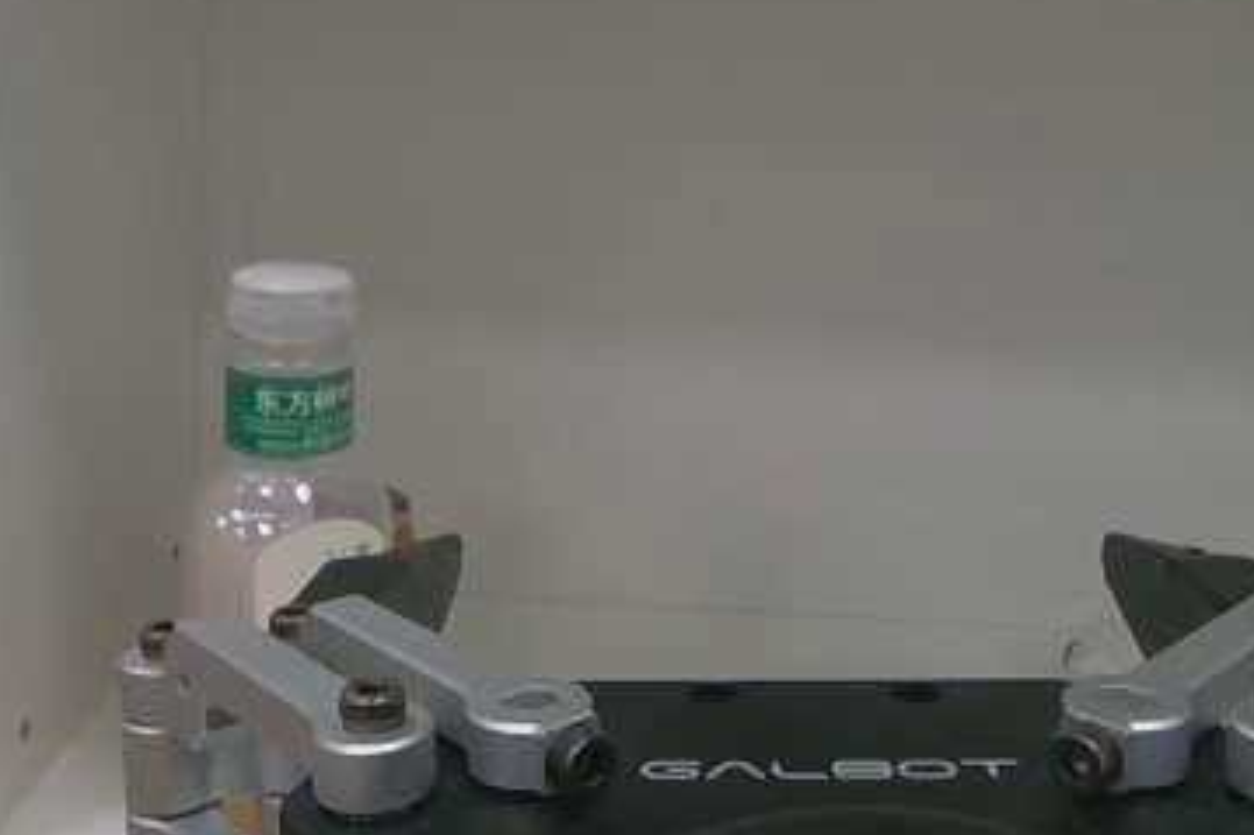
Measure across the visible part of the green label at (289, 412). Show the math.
Physical span: about 3.9 cm
Edges: (228, 412), (354, 412)
Span in pixels = 354 - 228 = 126 px
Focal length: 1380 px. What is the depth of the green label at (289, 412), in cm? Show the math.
Distance from the camera = focal length * physical span / span in pixels = 1380 * 3.9 / 126 = 42.7 cm
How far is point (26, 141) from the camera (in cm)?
45.8
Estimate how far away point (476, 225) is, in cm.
65.3
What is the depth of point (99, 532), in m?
0.548
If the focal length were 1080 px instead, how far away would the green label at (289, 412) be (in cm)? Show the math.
Distance from the camera = focal length * physical span / span in pixels = 1080 * 3.9 / 126 = 33.4 cm
